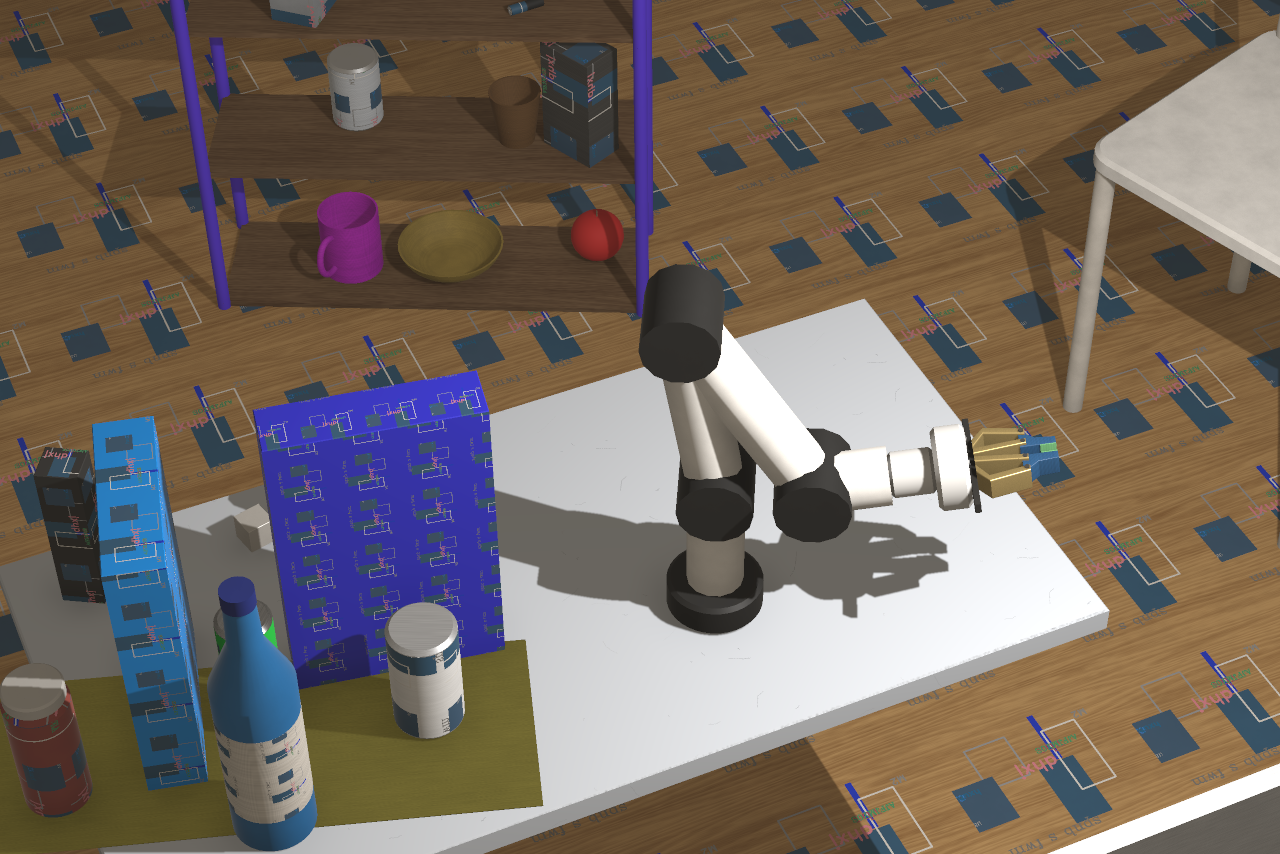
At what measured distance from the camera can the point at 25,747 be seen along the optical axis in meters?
2.273

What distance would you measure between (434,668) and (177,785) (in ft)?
0.858

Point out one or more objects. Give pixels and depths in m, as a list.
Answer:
- can [425, 670]: 2.338 m
- bottle [259, 729]: 2.202 m

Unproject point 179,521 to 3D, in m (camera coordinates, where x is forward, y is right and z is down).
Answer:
(2.616, -0.462, 0.095)

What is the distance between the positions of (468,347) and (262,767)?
1667mm

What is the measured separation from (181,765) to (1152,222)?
2.173m

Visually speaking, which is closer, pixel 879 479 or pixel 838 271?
pixel 879 479

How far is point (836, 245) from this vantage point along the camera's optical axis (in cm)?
401.3

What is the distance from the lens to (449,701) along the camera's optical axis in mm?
2381

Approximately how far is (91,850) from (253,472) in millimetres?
669

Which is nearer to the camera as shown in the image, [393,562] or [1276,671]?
[393,562]

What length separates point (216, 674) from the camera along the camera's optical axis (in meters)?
2.193

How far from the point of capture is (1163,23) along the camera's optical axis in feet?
14.537

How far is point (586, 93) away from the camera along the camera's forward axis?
3659 mm

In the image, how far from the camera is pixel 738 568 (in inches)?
97.55

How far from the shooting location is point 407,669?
2.340m

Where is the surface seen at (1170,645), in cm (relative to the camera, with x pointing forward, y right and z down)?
(341.6, 69.5, 28.6)

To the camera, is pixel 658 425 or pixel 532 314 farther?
pixel 532 314
